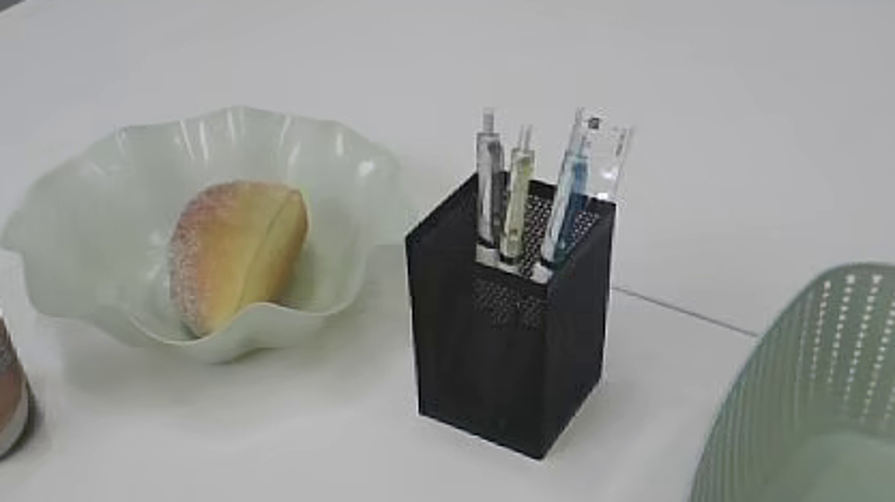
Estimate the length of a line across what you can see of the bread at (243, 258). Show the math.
Actual span ~ 6.8 cm
Opposite edges: (170, 258), (297, 258)
Apparent span = 297 - 170 = 127 px
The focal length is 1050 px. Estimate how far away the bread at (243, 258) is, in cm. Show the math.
Distance = focal length * actual span / apparent span = 1050 * 6.8 / 127 = 56.2 cm
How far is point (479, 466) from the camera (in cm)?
51.2
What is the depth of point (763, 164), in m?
0.706
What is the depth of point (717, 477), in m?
0.425
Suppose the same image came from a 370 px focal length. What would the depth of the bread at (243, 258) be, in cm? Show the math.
Distance = focal length * actual span / apparent span = 370 * 6.8 / 127 = 19.8 cm
